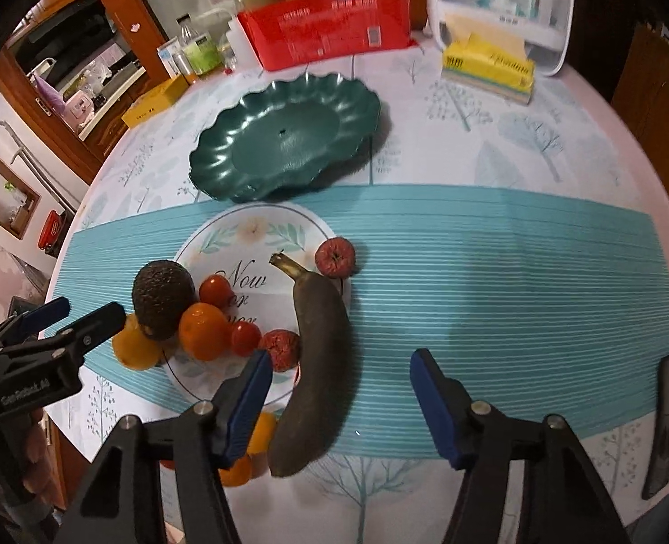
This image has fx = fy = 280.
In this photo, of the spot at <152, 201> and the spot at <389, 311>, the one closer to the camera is the spot at <389, 311>.
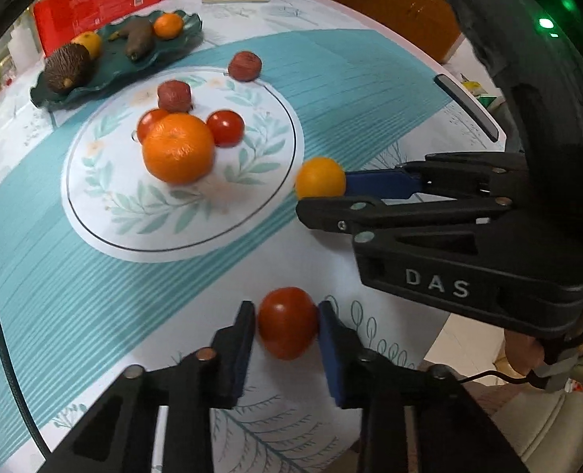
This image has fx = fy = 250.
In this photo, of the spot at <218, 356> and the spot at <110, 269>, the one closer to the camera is the spot at <218, 356>.
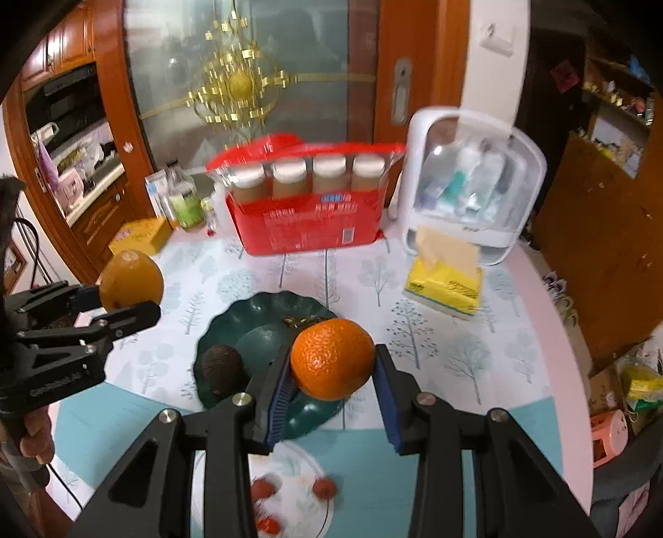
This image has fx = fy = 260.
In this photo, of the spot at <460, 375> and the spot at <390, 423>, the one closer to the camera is the spot at <390, 423>.
